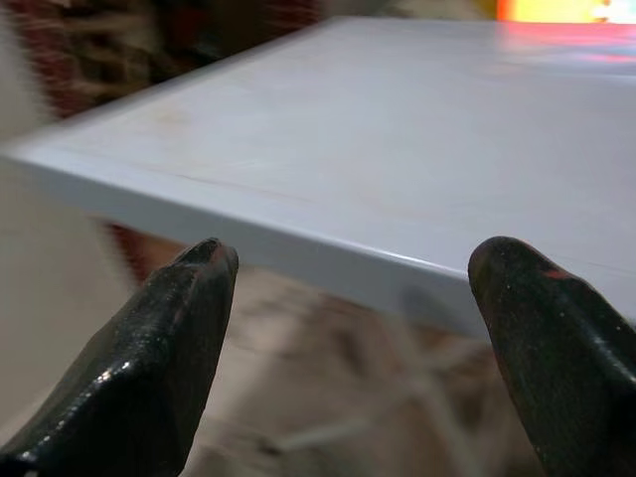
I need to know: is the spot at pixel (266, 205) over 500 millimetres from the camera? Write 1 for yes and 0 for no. 0
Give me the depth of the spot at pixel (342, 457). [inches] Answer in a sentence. The spot at pixel (342, 457) sits 32.4 inches from the camera.
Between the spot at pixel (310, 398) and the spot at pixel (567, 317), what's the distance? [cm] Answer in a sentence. Measured point to point, the spot at pixel (310, 398) and the spot at pixel (567, 317) are 94.6 centimetres apart.
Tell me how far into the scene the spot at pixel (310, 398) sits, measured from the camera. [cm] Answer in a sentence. The camera is separated from the spot at pixel (310, 398) by 93.5 centimetres.
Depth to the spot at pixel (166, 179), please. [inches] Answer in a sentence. The spot at pixel (166, 179) lies at roughly 12.2 inches from the camera.
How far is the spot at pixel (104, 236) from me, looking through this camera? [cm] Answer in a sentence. The spot at pixel (104, 236) has a depth from the camera of 90.7 centimetres.
